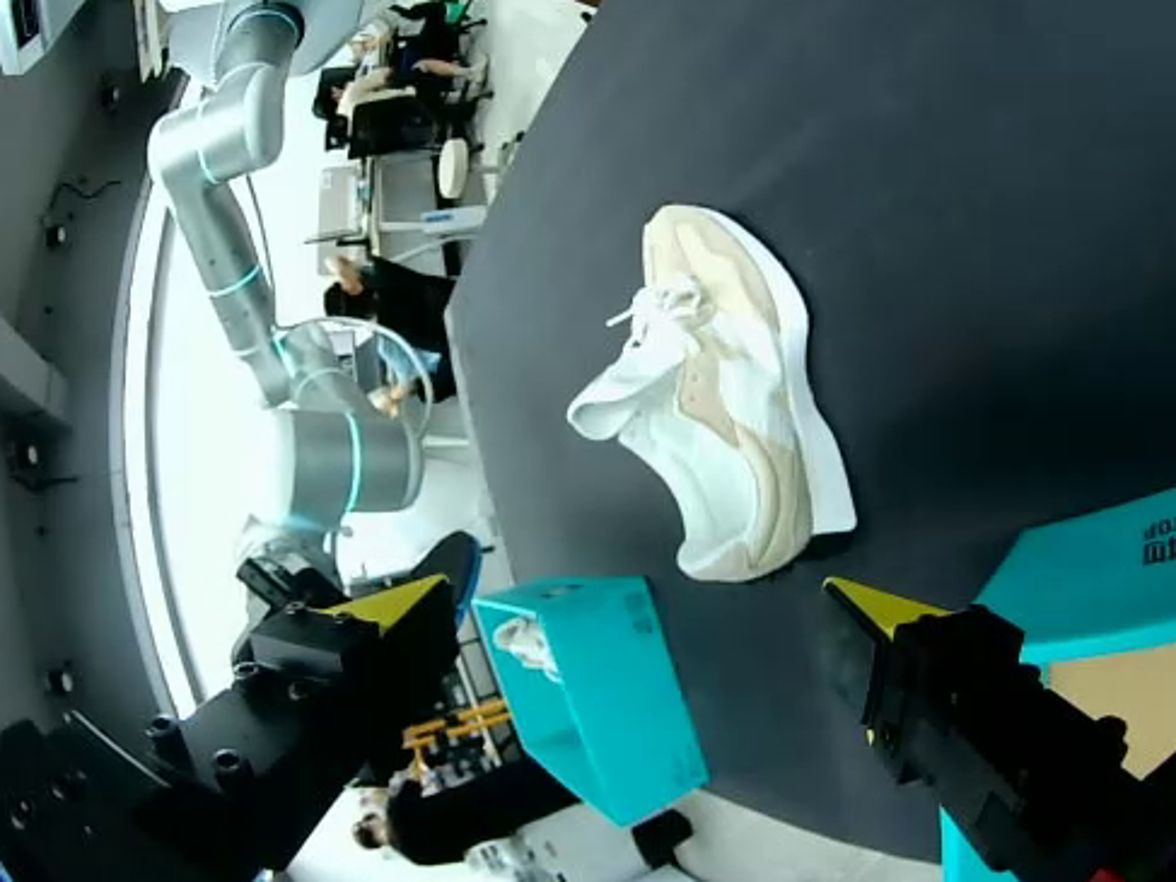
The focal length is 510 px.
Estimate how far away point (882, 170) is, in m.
0.277
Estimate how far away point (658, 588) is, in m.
0.560
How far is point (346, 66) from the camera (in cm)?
339.2
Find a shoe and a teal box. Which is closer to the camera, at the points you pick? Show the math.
Shoe: pixel (728, 407), depth ≈ 30.4 cm
Teal box: pixel (595, 721), depth ≈ 48.0 cm
Depths: 30.4 < 48.0
Closer to the camera: shoe
